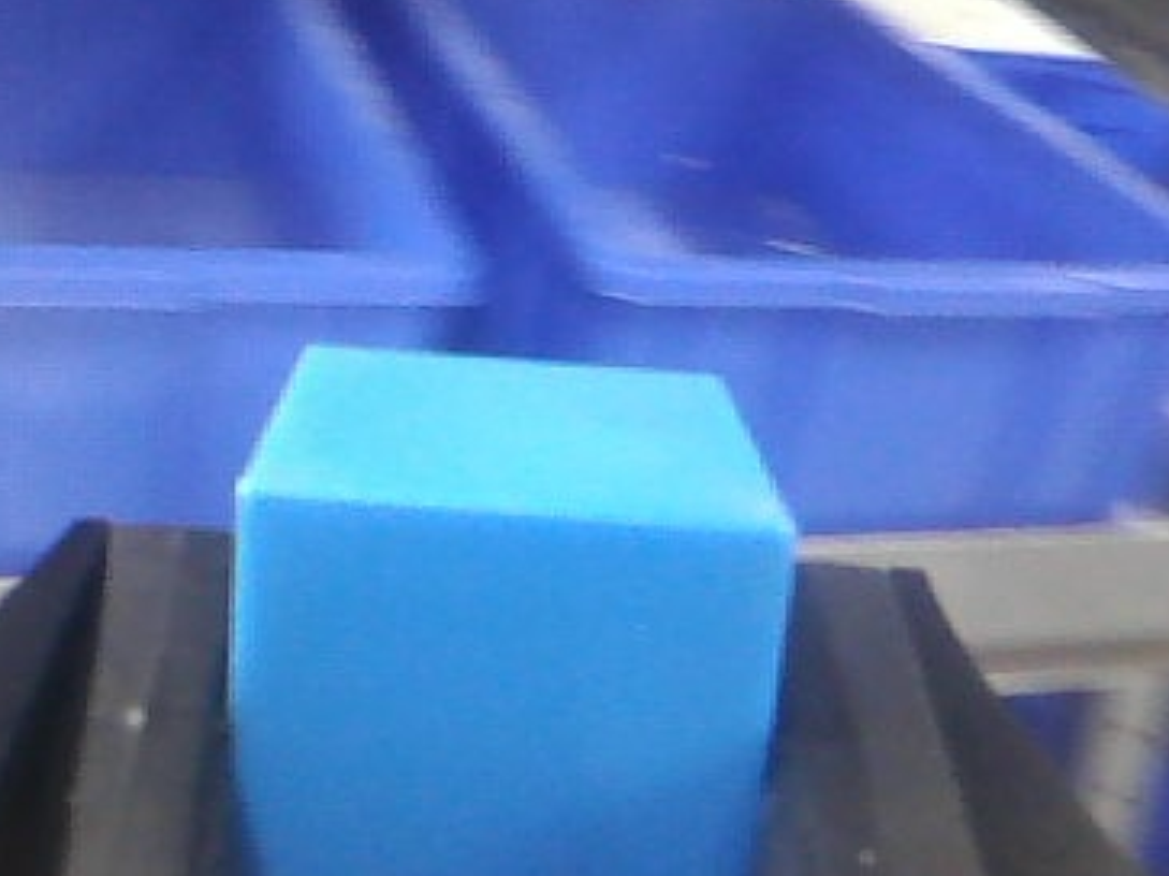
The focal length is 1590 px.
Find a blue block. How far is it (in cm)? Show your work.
Position in the image: (507, 661)
Opposite edges: (234, 656), (776, 698)
Apparent size = √((776 − 234)² + (698 − 656)²) = 544 px
Real size ≈ 3.5 cm
Depth = focal length × real size ÷ apparent size = 1590 × 3.5 ÷ 544 = 10.2 cm
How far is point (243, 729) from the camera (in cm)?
10.3
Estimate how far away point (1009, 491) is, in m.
0.778
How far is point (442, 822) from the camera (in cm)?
10.6
